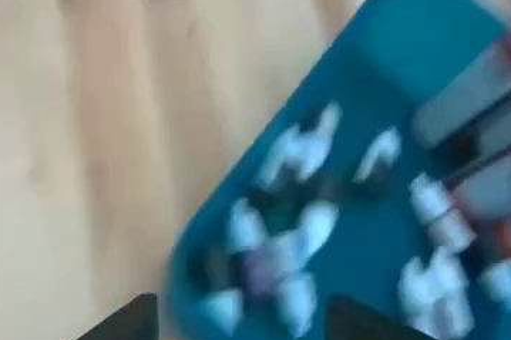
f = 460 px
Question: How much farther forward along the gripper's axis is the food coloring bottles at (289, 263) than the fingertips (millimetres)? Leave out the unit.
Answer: 101

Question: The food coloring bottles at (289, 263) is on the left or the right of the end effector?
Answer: right

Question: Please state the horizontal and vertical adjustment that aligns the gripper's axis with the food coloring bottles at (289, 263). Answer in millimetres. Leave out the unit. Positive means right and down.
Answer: 32, 34

